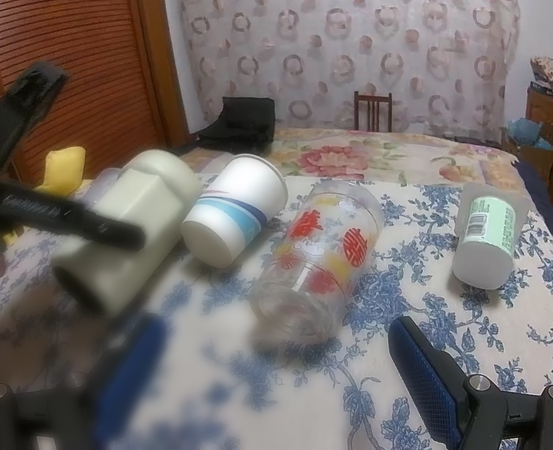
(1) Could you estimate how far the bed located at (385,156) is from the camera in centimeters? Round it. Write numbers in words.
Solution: One hundred seven centimetres.
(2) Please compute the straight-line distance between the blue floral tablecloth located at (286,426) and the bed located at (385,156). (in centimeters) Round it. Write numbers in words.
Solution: One hundred eight centimetres.
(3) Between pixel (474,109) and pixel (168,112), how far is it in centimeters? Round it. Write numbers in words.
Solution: One hundred eighty centimetres.
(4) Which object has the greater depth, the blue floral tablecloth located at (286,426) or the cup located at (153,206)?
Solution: The cup.
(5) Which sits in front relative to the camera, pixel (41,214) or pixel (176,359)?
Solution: Pixel (41,214).
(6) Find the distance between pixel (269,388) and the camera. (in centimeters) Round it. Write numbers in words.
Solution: Sixteen centimetres.
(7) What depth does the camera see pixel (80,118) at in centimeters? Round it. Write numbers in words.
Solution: Eighty-seven centimetres.
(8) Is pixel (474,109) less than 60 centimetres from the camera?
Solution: No.
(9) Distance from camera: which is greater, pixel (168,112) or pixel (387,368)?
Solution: Pixel (168,112).
